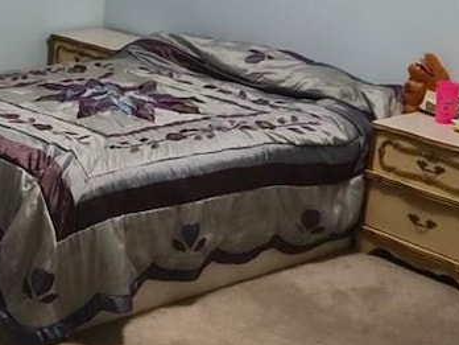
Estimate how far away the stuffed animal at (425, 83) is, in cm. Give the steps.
Opposite edges: (445, 67), (403, 111)
True size ≈ 23.7 cm
Size in the image = √((445 − 403)² + (111 − 67)²) = 61 px
Focal length ≈ 950 px
Depth = focal length × true size / size in the image = 950 × 23.7 / 61 = 369.1 cm
